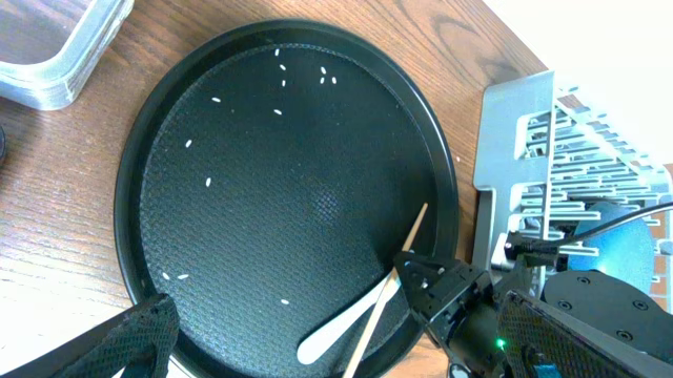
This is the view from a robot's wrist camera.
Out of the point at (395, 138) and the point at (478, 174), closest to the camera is the point at (395, 138).
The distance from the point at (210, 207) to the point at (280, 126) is 9.8 cm.
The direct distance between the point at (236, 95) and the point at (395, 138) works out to 18.7 cm.
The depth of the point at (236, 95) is 29.9 cm.
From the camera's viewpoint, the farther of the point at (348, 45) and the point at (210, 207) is the point at (348, 45).
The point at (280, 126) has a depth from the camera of 32.0 cm.
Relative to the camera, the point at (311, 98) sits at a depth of 34.1 cm.
